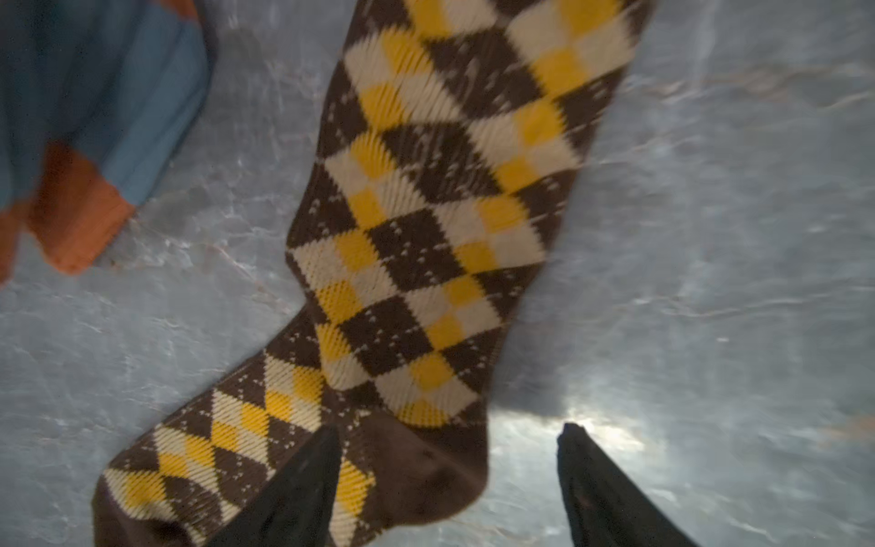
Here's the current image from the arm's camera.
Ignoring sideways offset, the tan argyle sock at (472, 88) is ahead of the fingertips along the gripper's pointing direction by 3.9 cm.
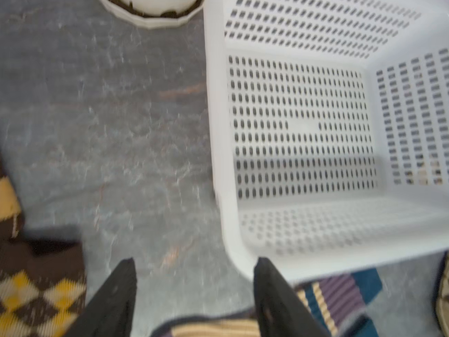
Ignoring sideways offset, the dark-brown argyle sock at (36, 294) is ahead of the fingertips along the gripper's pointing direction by 6.2 cm.
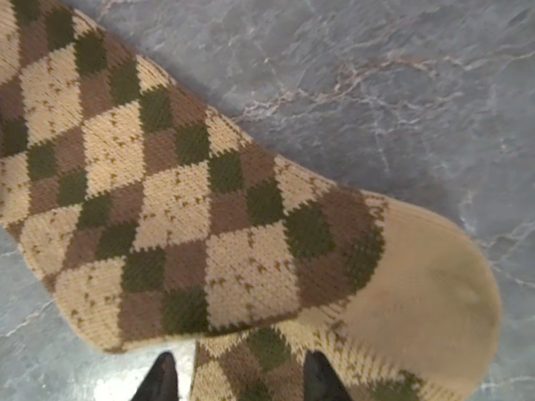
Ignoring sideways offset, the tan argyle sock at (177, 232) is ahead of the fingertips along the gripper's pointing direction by 3.9 cm.
